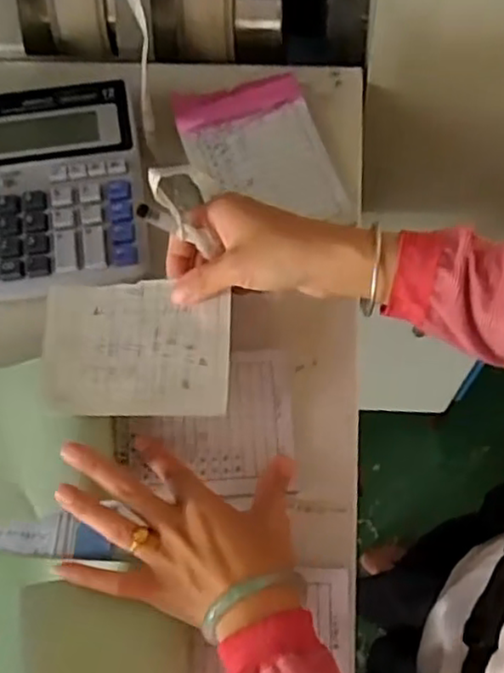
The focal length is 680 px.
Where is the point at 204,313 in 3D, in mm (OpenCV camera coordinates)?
(-32, -14, 468)

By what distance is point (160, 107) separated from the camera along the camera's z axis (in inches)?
23.16

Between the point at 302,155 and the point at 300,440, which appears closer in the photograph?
the point at 300,440

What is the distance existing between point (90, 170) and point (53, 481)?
0.25 m

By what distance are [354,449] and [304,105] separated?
28.5 centimetres

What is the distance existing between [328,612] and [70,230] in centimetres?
33.7

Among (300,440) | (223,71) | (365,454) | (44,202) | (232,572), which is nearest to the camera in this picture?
(232,572)

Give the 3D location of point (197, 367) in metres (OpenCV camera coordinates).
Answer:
(-0.036, 0.022, 0.458)

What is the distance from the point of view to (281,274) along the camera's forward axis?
0.44 metres

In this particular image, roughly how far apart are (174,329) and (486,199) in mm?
419

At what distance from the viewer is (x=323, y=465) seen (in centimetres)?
47.6

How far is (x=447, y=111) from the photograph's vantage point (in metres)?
0.64

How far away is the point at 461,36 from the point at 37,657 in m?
0.54

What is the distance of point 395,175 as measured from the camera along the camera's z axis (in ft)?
2.32

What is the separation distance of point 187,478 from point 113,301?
0.14 meters

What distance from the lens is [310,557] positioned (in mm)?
442

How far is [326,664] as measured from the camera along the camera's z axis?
34.1cm

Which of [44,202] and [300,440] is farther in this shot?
[44,202]

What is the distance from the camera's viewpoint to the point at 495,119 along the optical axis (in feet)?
2.12

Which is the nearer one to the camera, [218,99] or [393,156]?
[218,99]

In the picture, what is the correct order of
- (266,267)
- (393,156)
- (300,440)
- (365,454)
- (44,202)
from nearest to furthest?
(266,267), (300,440), (44,202), (393,156), (365,454)

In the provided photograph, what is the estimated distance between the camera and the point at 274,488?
1.436 ft

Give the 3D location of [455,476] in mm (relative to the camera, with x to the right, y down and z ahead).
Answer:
(427, 293, 1379)
